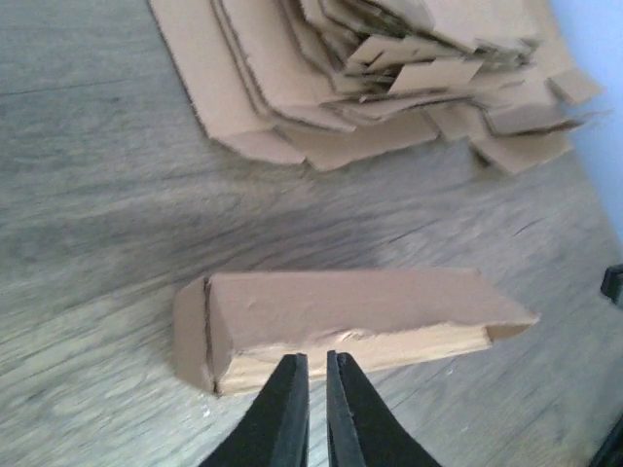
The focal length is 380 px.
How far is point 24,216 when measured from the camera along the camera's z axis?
0.716 feet

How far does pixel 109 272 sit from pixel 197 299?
8.1 cm

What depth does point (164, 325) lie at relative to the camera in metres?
0.239

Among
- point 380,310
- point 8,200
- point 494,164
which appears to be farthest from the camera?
point 494,164

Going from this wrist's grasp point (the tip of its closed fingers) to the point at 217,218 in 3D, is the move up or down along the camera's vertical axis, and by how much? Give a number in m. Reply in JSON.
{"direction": "up", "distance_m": 0.048}

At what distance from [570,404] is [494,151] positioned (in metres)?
0.295

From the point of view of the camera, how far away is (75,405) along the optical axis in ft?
0.678

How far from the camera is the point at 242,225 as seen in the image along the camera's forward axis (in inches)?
11.13

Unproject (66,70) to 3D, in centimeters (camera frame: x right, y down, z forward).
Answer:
(-16.5, -11.0, 25.0)

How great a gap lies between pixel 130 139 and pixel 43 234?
3.26 inches

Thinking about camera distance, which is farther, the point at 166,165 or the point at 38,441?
the point at 166,165

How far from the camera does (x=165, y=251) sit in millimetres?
251

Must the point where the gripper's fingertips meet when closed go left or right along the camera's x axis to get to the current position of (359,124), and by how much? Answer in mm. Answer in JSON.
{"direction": "right", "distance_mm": 36}

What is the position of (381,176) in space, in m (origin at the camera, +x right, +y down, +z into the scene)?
(0.063, -0.057, 0.364)

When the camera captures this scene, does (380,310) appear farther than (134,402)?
No

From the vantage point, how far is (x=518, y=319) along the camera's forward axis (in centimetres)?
21.6

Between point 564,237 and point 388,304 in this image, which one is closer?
point 388,304

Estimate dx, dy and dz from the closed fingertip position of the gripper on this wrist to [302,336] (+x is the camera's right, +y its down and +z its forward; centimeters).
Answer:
(-0.6, 0.7, 6.5)

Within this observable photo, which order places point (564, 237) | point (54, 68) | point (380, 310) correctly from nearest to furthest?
point (380, 310), point (54, 68), point (564, 237)

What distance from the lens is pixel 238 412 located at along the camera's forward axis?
247mm

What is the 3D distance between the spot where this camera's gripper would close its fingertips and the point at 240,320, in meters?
0.072

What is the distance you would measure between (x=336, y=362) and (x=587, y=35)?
717 millimetres

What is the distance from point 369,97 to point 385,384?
0.245m

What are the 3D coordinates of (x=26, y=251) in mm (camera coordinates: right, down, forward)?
(-164, 8, 214)

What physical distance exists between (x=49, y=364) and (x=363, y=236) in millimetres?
238

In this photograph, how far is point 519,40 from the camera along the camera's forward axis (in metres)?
0.472

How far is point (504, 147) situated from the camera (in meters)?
0.455
